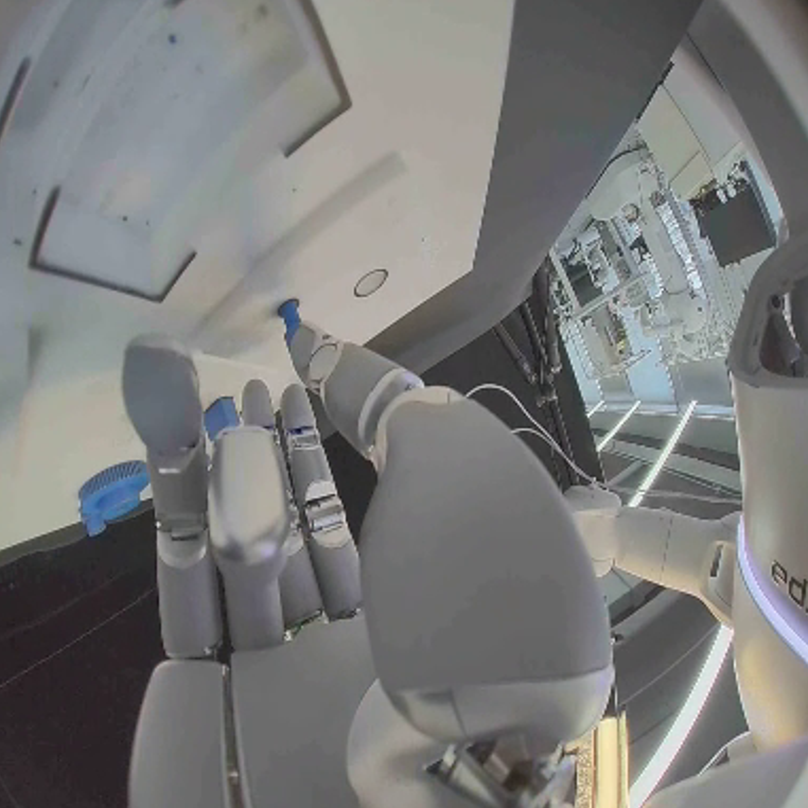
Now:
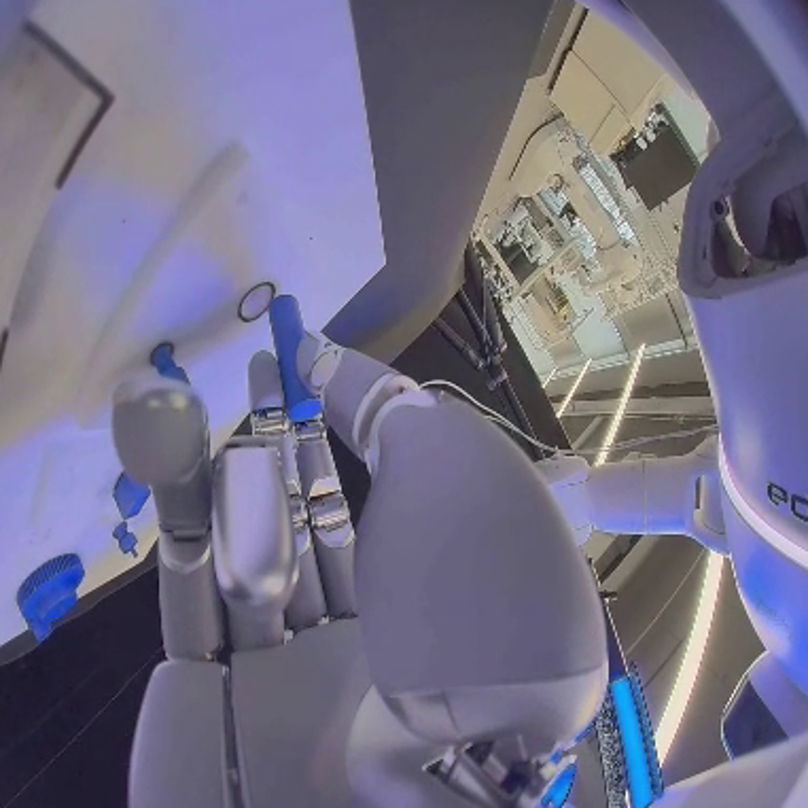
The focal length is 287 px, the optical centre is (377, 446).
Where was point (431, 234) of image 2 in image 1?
[515, 251]
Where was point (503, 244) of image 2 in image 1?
[570, 262]
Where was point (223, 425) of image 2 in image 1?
hidden
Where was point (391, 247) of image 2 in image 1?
[480, 255]
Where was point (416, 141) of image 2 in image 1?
[524, 176]
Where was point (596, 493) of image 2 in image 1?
[623, 531]
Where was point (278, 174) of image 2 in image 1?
[419, 187]
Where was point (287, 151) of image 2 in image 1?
[430, 171]
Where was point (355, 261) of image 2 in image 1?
[450, 265]
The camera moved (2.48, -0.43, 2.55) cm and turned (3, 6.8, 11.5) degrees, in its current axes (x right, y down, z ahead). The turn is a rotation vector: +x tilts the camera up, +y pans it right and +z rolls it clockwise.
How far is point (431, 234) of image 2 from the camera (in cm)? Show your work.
Same point in image 1: (515, 251)
Lens distortion: too large to triangulate
Estimated depth ≈ 24.3 cm
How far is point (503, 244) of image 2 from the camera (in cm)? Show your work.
Same point in image 1: (570, 262)
Lens distortion: too large to triangulate
Estimated depth ≈ 296.6 cm
